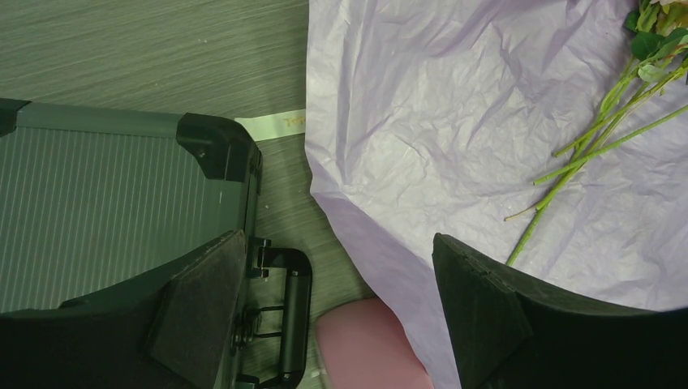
- Distance, the point at [166, 170] to the point at [206, 139]?
A) 12.0 centimetres
B) 6.6 centimetres
C) 3.6 centimetres
- C
- The point at [103, 326] or the point at [286, 283]: which one is nearer the camera?
A) the point at [286, 283]
B) the point at [103, 326]
- B
- In terms of distance to the camera, which is greater: the point at [166, 170] or the point at [101, 36]?
A) the point at [101, 36]
B) the point at [166, 170]
- A
- Distance of the point at [206, 139] from the lens?
A) 12.2 centimetres
B) 25.4 centimetres
- B
- What's the depth of the point at [124, 35] in this frame?
A) 56.8 centimetres
B) 89.9 centimetres
C) 35.9 centimetres
D) 142.4 centimetres
- C
- distance camera the point at [629, 89]
A) 39.6 centimetres
B) 21.7 centimetres
C) 72.2 centimetres
D) 131.7 centimetres
- A
- how far between the point at [124, 35] and the point at [629, 89]
A) 26.1 centimetres
B) 55.5 centimetres
- B
- What distance separates the point at [286, 283] from the point at [101, 36]?
A) 9.9 centimetres
B) 56.5 centimetres
C) 31.6 centimetres
D) 17.7 centimetres
- C
